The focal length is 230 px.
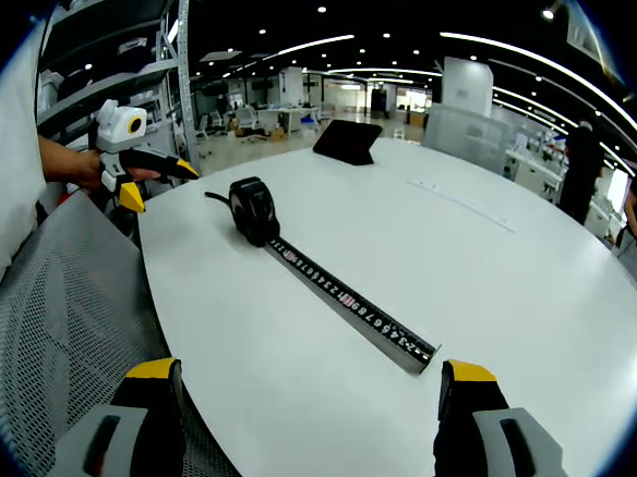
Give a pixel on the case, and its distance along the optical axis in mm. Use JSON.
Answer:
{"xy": [252, 209], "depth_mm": 288}

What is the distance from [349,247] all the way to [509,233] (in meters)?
0.360

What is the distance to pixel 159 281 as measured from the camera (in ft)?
0.826

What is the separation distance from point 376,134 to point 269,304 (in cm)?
57.2

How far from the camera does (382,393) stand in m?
0.152

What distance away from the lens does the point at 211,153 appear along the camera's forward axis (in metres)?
3.578

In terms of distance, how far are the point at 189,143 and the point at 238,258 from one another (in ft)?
2.883

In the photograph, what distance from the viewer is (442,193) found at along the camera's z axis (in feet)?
1.604

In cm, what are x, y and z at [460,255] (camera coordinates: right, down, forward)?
(21.4, 2.3, 30.0)

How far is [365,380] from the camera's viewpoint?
0.536ft

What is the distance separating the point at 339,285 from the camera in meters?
0.239

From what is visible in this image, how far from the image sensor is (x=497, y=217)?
415 mm

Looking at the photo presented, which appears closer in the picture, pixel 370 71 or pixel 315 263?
pixel 315 263

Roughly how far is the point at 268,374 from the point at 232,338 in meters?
0.052

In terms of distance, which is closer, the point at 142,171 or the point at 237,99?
the point at 142,171

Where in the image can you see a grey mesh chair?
(58, 298)

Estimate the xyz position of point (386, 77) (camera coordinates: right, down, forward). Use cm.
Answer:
(181.5, -426.1, 483.6)

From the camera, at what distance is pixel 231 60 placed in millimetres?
4170

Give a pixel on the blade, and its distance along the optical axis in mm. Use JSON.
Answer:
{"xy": [346, 298], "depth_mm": 226}

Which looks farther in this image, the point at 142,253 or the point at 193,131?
the point at 193,131
